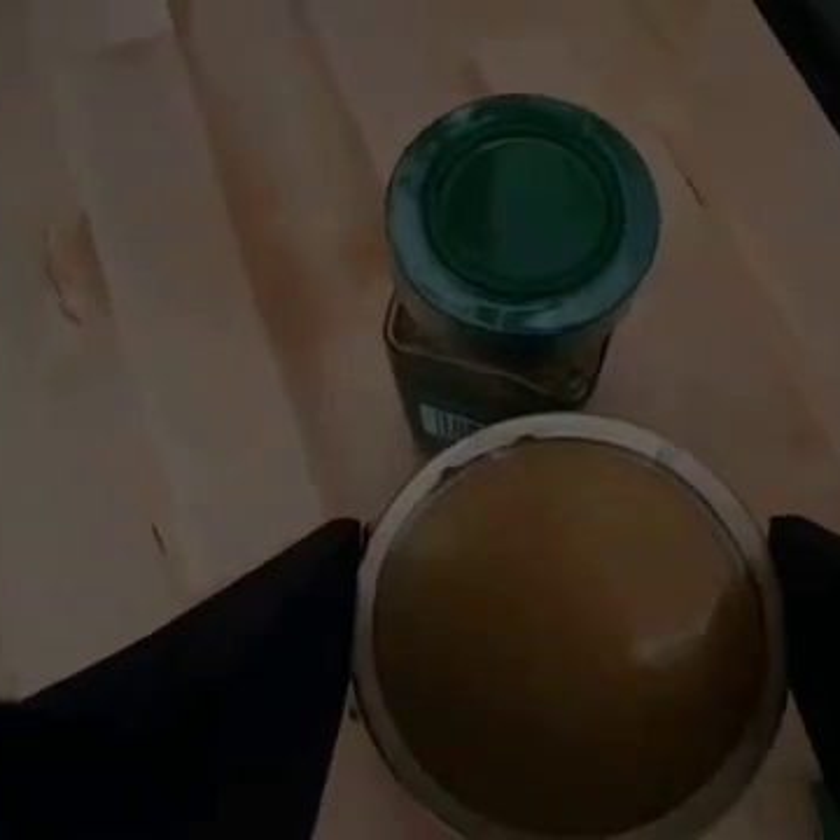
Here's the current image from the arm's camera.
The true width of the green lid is 4 cm.
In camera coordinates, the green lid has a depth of 13 cm.
